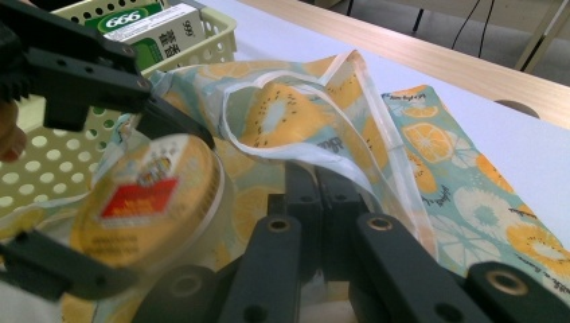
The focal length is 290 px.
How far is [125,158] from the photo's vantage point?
14.8 cm

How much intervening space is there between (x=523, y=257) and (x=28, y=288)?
10.00 inches

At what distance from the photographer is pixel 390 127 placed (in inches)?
5.05

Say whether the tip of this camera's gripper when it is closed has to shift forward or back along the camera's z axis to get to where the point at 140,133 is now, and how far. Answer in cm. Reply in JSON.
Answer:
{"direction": "forward", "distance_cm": 4.1}

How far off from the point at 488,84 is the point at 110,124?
405 millimetres

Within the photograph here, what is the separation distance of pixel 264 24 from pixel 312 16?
0.095 m

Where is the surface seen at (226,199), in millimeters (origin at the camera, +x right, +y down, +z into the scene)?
(-23, 15, 115)

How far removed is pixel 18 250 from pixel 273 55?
1.142 ft

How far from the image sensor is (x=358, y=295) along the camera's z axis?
2.78 inches

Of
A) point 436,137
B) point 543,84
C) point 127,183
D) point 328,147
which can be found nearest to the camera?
point 328,147

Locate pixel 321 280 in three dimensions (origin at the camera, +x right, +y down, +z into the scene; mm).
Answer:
(10, 33, 81)

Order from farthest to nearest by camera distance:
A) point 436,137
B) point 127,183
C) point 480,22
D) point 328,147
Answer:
point 480,22 → point 436,137 → point 127,183 → point 328,147

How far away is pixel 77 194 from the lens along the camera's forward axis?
25.5cm

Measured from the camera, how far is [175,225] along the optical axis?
109 millimetres

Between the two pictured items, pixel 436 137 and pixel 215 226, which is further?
pixel 436 137

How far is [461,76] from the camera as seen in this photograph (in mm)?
357

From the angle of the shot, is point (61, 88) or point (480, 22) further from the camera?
point (480, 22)

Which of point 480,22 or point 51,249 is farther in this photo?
point 480,22

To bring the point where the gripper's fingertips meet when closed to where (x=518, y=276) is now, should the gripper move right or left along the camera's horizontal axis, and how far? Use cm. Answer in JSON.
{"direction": "right", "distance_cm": 3.6}

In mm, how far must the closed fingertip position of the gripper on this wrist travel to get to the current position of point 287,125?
22

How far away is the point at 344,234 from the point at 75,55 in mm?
145

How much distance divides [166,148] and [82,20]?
0.328 meters

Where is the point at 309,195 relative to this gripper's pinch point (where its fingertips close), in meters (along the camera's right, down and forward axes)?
(-0.002, 0.003, -0.030)

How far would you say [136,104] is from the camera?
143 mm

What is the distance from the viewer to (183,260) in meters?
0.113

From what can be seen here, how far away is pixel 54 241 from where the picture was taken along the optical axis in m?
0.094

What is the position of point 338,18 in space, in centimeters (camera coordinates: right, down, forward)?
(8.9, -23.6, 48.2)
